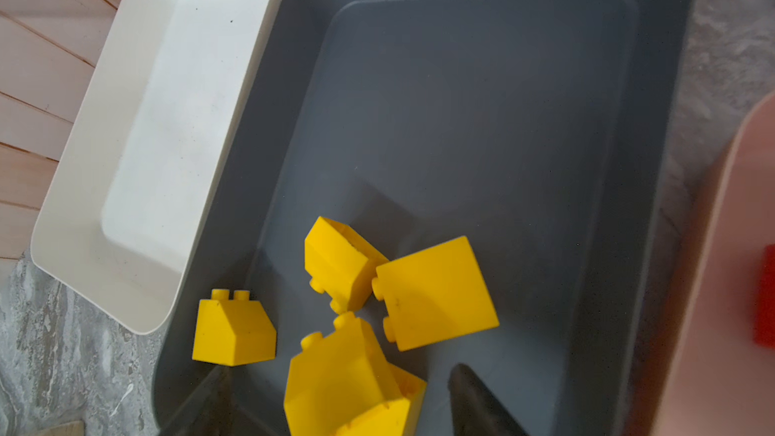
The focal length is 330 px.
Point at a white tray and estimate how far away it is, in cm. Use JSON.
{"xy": [124, 209], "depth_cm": 29.1}
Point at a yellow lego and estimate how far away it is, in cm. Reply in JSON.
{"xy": [344, 259], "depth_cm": 15.2}
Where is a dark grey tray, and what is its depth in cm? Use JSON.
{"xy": [460, 97], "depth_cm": 17.9}
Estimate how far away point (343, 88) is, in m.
0.215
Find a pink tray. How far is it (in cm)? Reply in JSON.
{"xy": [733, 430], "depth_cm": 10.9}
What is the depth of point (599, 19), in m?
0.156
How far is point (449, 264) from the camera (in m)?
0.129
